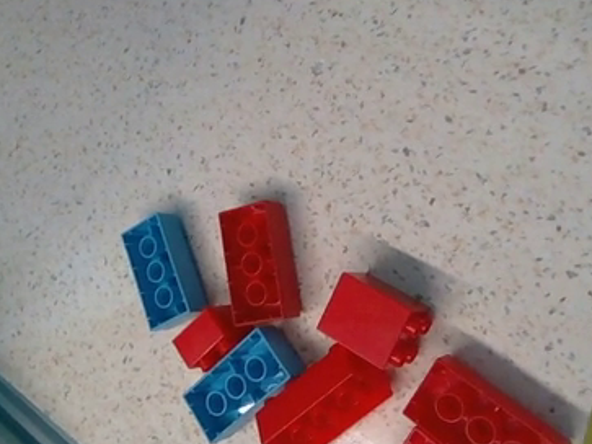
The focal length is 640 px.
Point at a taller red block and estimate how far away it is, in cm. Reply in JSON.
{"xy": [256, 232], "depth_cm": 34.7}
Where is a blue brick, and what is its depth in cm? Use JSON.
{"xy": [251, 372], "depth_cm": 33.9}
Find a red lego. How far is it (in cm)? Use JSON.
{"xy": [473, 420], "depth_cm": 28.0}
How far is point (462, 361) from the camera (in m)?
0.305
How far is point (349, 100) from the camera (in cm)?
35.1
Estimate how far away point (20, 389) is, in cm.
45.8
